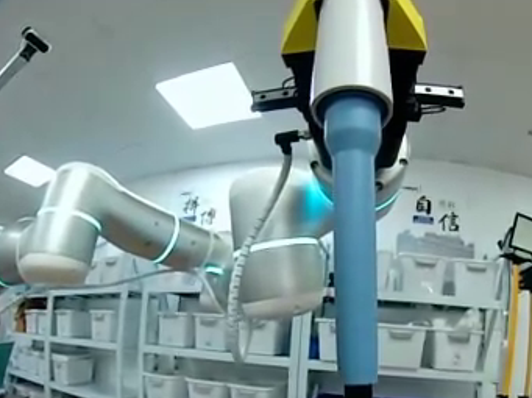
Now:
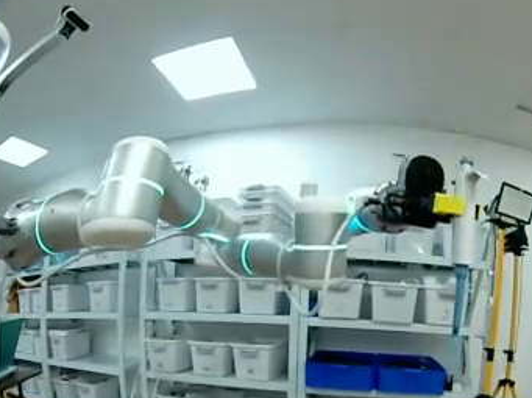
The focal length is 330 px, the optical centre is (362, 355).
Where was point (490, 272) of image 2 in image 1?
[505, 312]
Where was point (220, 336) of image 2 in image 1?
[220, 375]
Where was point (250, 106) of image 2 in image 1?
[256, 137]
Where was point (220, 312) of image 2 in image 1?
[219, 351]
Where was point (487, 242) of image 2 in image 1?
[501, 280]
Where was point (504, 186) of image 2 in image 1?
[518, 217]
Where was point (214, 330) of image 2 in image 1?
[213, 368]
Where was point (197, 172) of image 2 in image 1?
[204, 203]
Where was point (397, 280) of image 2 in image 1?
[404, 321]
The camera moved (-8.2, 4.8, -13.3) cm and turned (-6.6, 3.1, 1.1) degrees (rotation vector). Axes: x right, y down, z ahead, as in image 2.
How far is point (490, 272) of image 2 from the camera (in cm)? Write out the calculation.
In image 1: (505, 312)
Lens distortion: too large to triangulate
Depth ≈ 186.5 cm
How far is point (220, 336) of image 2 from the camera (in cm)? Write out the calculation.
In image 1: (220, 375)
Lens distortion: too large to triangulate
Depth ≈ 244.4 cm
